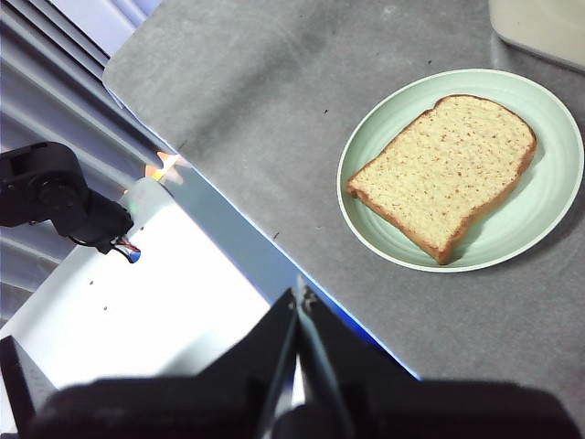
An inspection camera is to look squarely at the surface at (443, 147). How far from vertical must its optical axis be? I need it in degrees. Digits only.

3

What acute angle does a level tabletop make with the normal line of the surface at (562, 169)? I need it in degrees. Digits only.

48

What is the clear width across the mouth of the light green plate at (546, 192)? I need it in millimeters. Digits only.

190

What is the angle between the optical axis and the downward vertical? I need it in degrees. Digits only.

36

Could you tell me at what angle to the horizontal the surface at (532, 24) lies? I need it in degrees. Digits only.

84

